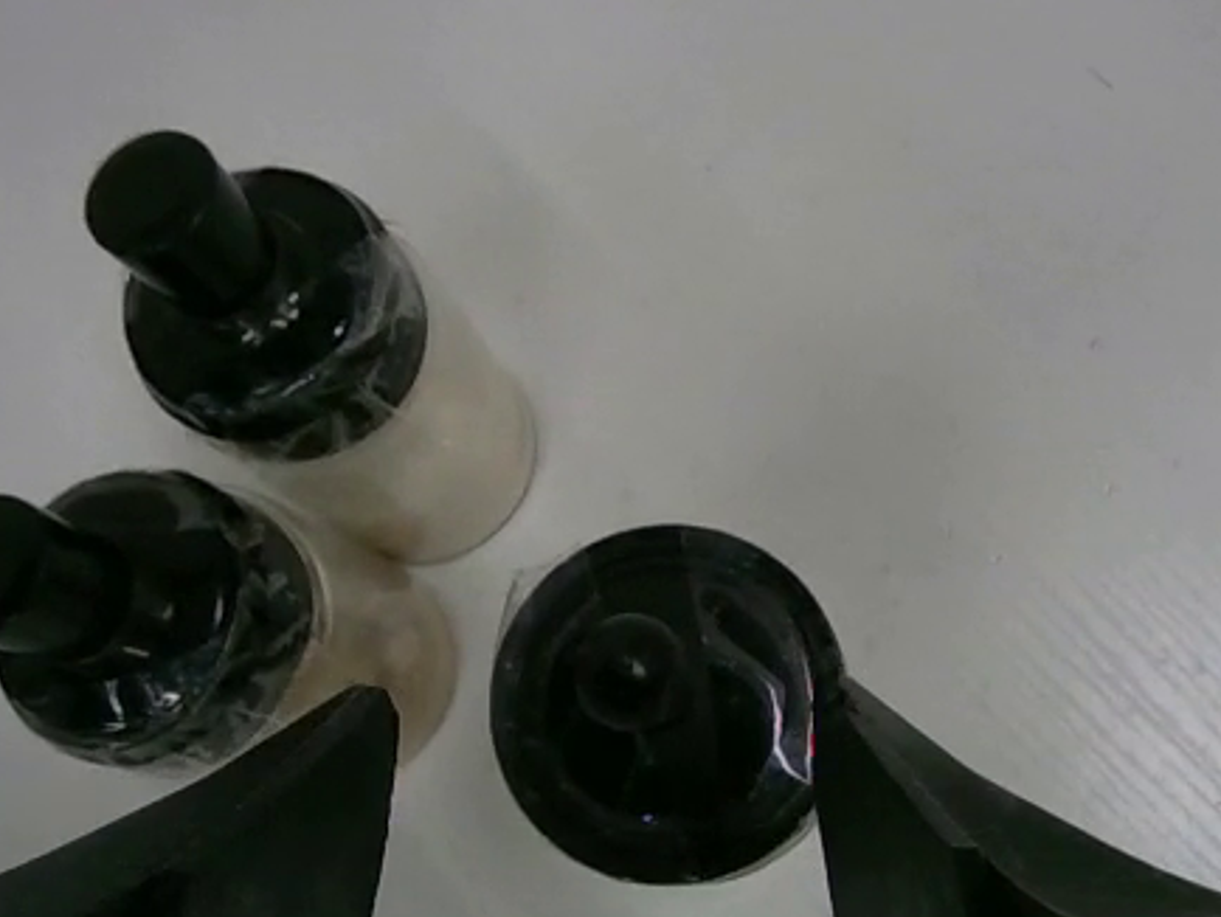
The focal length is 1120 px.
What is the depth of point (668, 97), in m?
0.337
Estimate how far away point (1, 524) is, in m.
0.173
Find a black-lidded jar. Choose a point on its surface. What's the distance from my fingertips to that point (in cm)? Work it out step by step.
Where the fingertips would meet: at (602, 706), depth ≈ 14.9 cm
Black-lidded jar: at (288, 330), depth ≈ 20.5 cm
Ahead = object depth − fingertip depth = 20.5 − 14.9 = 5.6 cm
Right of the fingertips ≈ -6.0 cm
Down from the fingertips ≈ -6.2 cm
Total distance = √(ahead² + right² + down²) = √(5.6² + (-6.0)² + (-6.2)²) = 10.3 cm
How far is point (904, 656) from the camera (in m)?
0.290
